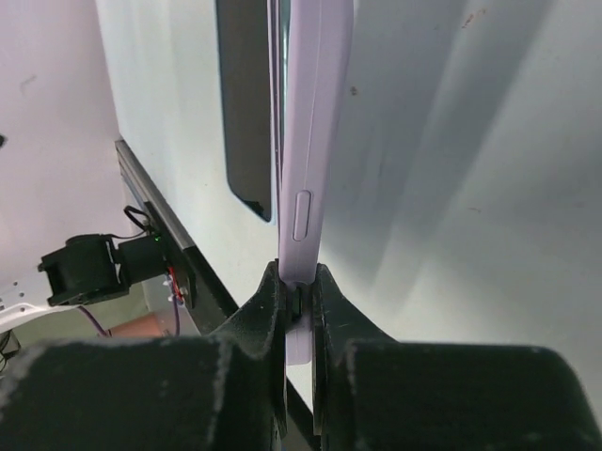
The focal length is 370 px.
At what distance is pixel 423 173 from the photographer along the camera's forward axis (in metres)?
0.14

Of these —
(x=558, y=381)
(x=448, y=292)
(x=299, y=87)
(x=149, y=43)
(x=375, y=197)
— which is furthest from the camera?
(x=149, y=43)

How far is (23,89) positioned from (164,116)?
360 millimetres

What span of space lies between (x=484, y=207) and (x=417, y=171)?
3.1 cm

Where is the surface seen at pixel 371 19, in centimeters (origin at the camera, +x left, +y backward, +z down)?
(-2.6, -14.4, -8.3)

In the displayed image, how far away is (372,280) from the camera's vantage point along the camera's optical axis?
0.19 metres

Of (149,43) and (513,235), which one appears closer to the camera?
(513,235)

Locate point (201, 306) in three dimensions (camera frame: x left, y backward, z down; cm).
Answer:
(13.6, -48.2, 10.4)

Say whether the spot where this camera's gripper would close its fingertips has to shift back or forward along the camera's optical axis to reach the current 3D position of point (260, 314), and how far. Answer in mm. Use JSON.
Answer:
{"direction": "back", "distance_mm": 58}

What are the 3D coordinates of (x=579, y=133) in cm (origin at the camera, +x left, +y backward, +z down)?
(-7.4, -9.8, -2.5)

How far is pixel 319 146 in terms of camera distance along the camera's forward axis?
3.51 inches

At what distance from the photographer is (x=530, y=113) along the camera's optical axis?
0.11 m

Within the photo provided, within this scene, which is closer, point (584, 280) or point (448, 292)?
point (584, 280)

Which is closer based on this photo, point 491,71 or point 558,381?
point 558,381

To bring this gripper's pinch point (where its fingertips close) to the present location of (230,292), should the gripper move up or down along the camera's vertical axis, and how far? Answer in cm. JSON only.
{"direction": "down", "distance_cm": 5.1}

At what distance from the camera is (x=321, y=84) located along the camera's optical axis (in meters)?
0.08

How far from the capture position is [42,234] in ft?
2.42

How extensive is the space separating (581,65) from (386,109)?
2.70 inches

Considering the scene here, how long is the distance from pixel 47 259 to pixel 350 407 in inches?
21.74

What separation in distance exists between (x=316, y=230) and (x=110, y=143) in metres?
0.74

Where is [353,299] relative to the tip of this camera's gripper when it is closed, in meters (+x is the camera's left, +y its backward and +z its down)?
(-0.028, -0.056, 0.023)

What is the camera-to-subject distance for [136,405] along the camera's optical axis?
0.03 meters

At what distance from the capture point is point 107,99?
0.67 m

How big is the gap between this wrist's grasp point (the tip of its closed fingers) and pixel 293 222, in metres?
0.05

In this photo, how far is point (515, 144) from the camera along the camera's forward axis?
0.367 feet

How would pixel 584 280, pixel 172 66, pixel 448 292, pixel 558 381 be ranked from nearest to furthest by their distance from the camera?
pixel 558 381 → pixel 584 280 → pixel 448 292 → pixel 172 66

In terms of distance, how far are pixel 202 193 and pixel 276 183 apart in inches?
7.03
